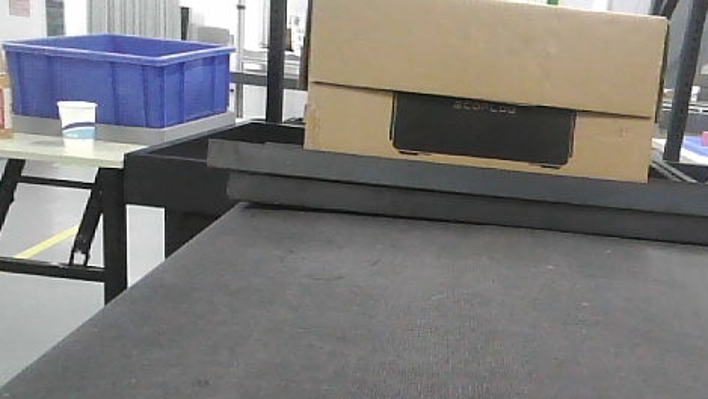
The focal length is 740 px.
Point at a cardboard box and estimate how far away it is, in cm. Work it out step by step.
Pixel: (483, 65)
Endpoints: (307, 64), (658, 100)
Size in pixels = √((658 − 307)² + (100 − 64)²) = 353 px
True size ≈ 45.2 cm
Depth = focal length × true size ÷ size in pixels = 740 × 45.2 ÷ 353 = 94.8 cm
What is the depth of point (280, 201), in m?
0.94
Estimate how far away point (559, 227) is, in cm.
96.5
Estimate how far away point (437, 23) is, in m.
0.92
